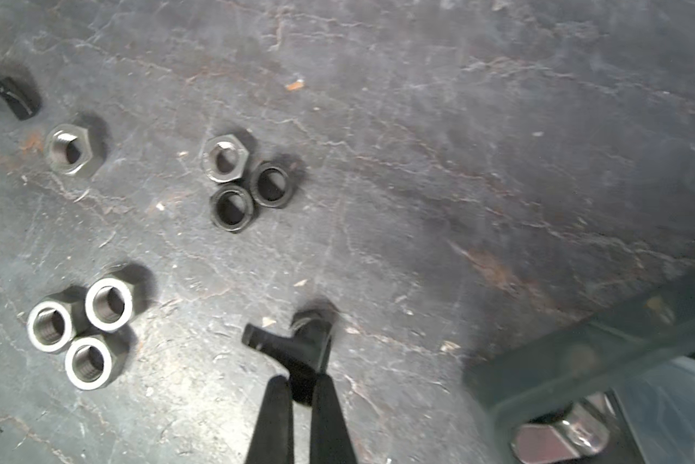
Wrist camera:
**Tell me how wide the shiny nut at column 73, row 156 is.**
About 0.024 m

**How far off is the shiny nut at column 73, row 156 from whoever took this picture?**
About 0.192 m

